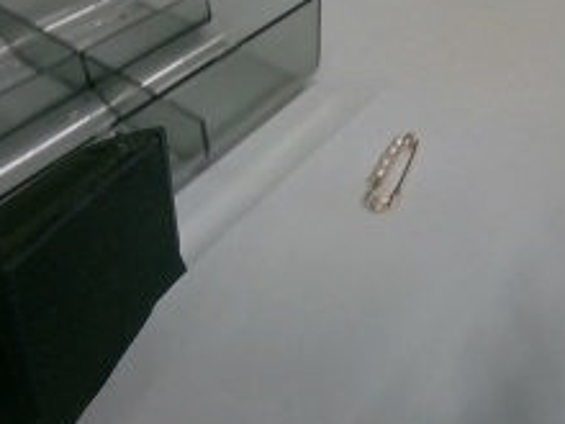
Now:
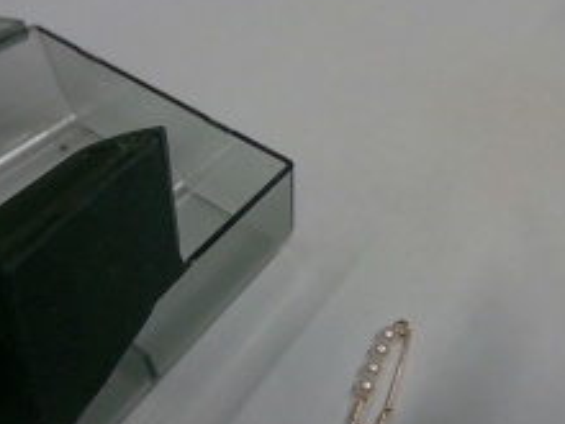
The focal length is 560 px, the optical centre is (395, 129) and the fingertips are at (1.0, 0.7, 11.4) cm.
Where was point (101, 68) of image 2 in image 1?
out of view
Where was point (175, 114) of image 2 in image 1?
out of view
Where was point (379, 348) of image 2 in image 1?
[391, 150]
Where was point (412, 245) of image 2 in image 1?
[420, 88]
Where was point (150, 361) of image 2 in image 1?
[206, 136]
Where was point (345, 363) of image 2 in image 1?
[362, 162]
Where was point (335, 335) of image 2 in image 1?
[354, 144]
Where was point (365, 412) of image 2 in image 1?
[381, 191]
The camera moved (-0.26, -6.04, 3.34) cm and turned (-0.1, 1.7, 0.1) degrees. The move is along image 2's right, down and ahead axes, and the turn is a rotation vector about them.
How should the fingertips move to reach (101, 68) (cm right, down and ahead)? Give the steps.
Same point in image 1: out of view, so can't triangulate
Depth by eye ≈ 19.4 cm
Right of the camera = (x − centre x) × depth / focal length = (101 − 395) × 19.4 / 560 = -10.2 cm
Down from the camera = (y − centre y) × depth / focal length = (68 − 129) × 19.4 / 560 = -2.1 cm
From the fingertips = (right, down, depth) − fingertips = (-10.2, -2.1, 19.4) − (1.0, 0.7, 11.4) = (-11.2, -2.8, 8.0) cm
Between the fingers? no
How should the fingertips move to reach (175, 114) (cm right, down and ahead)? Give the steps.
Same point in image 1: out of view, so can't triangulate
Depth by eye ≈ 18.5 cm
Right of the camera = (x − centre x) × depth / focal length = (175 − 395) × 18.5 / 560 = -7.3 cm
Down from the camera = (y − centre y) × depth / focal length = (114 − 129) × 18.5 / 560 = -0.5 cm
From the fingertips = (right, down, depth) − fingertips = (-7.3, -0.5, 18.5) − (1.0, 0.7, 11.4) = (-8.3, -1.2, 7.1) cm
Between the fingers? no
